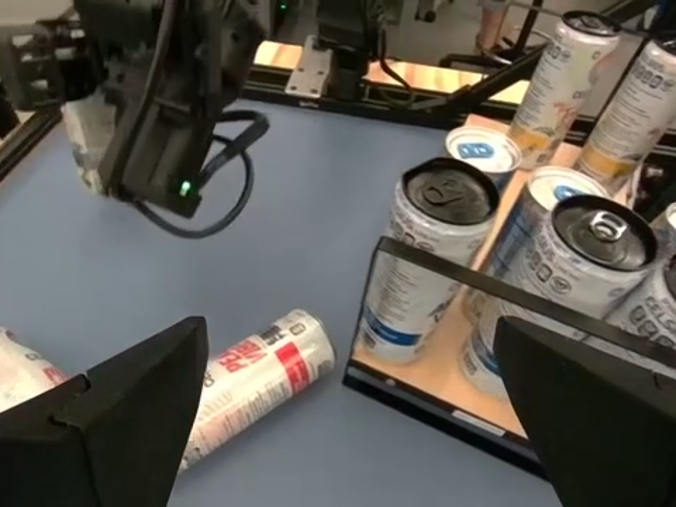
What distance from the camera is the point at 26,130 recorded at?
545 millimetres

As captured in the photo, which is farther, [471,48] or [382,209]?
[471,48]

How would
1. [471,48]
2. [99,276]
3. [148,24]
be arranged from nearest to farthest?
[148,24] → [99,276] → [471,48]

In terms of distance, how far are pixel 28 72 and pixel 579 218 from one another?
0.363m

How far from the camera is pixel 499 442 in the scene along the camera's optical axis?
13.90 inches

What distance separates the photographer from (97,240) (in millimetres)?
463

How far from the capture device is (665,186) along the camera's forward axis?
67.0 cm

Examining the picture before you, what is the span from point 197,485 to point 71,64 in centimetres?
31.7

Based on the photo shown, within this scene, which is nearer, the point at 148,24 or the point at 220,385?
the point at 148,24

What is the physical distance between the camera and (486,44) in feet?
8.769

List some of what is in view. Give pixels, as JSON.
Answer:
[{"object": "can", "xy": [89, 141]}]

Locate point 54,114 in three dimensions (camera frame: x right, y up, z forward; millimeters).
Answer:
(-378, 185, 581)

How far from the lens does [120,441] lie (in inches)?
2.58

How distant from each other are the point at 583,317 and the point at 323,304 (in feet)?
0.816

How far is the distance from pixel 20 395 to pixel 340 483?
0.232 metres

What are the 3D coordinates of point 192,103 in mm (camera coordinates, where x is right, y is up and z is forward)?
(-87, 89, 266)

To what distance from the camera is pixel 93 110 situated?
1.150 feet

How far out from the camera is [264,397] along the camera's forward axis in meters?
0.329
